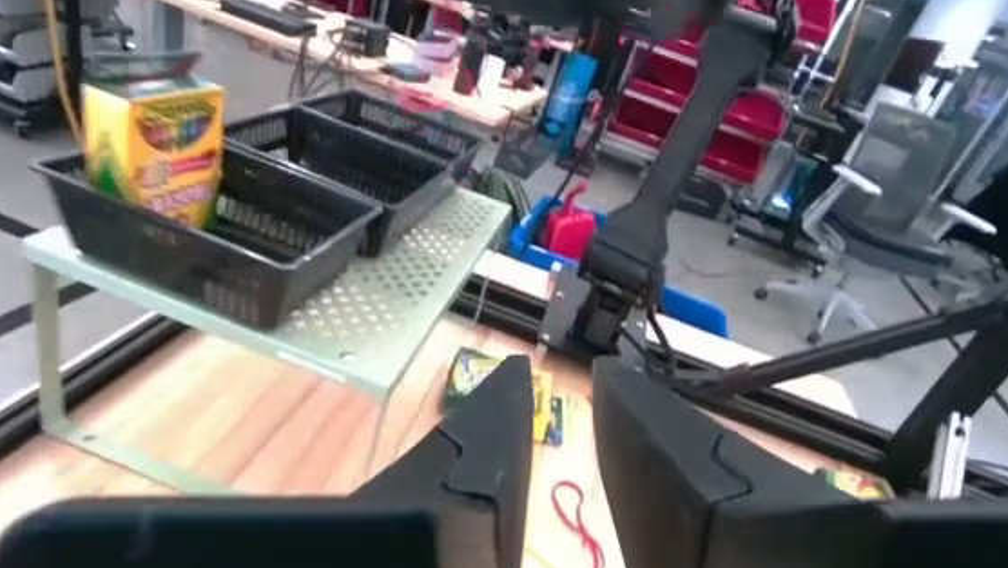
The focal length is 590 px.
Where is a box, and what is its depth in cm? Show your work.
Pixel: (153, 109)
Endpoints: (84, 139), (222, 139)
Apparent size = 222 - 84 = 138 px
Real size ≈ 7.4 cm
Distance = focal length × real size / apparent size = 590 × 7.4 / 138 = 31.6 cm
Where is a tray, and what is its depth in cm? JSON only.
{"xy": [249, 267], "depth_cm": 29.5}
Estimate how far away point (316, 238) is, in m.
0.404
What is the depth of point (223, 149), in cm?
39.0
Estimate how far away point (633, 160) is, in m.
4.004
